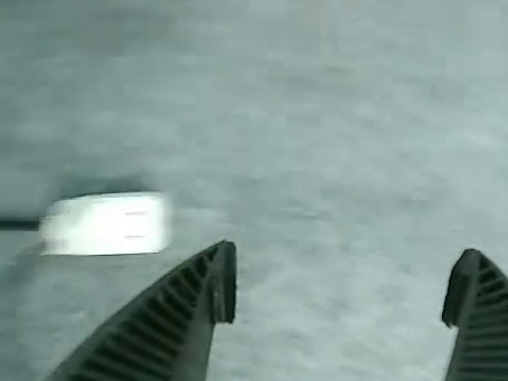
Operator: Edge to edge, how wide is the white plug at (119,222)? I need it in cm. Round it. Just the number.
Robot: 3
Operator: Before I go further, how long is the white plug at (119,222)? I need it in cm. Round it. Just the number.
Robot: 7
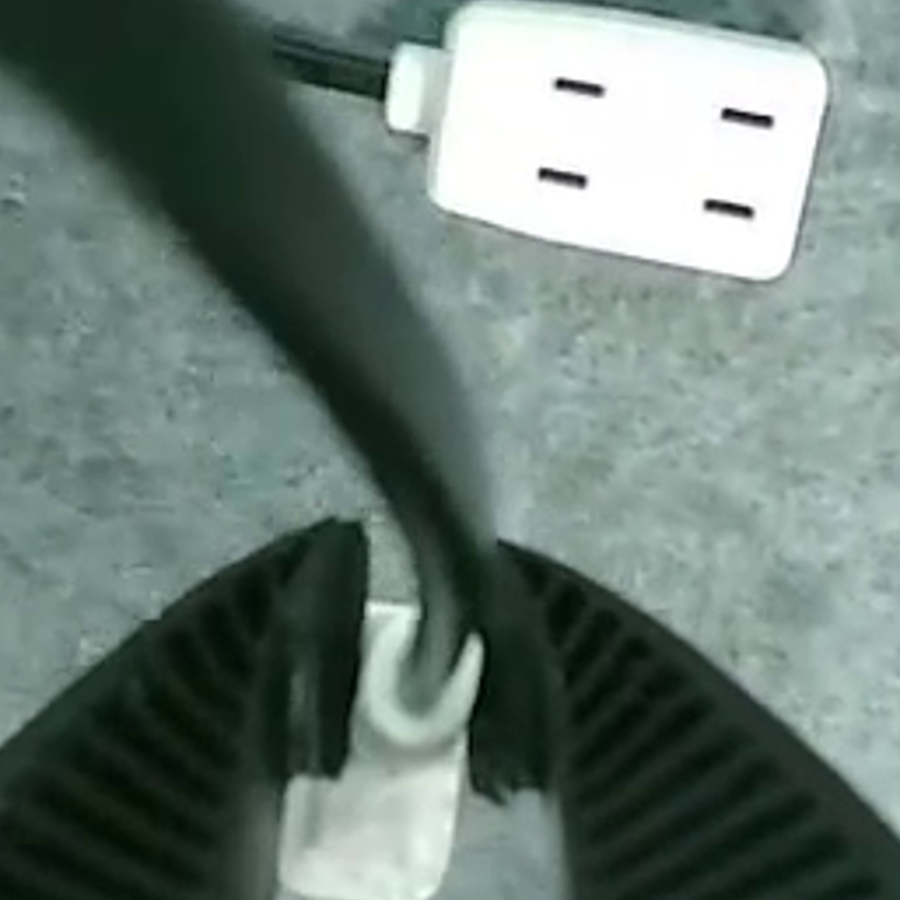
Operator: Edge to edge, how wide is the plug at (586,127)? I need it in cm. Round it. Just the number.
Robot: 3
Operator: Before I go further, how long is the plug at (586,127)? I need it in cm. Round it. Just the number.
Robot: 6
